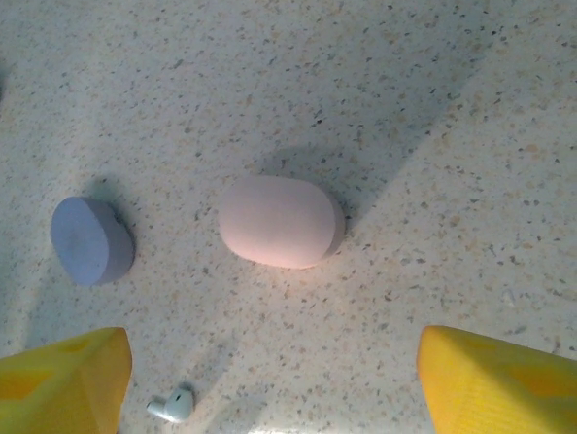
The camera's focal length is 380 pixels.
To bring the lilac case at pixel [91, 239] to the middle of the view, should the image content be dragged right or left? Answer: right
Nudging the lilac case at pixel [91, 239] so it sits further from the image's vertical centre line means moving it which way, right or left? Answer: left
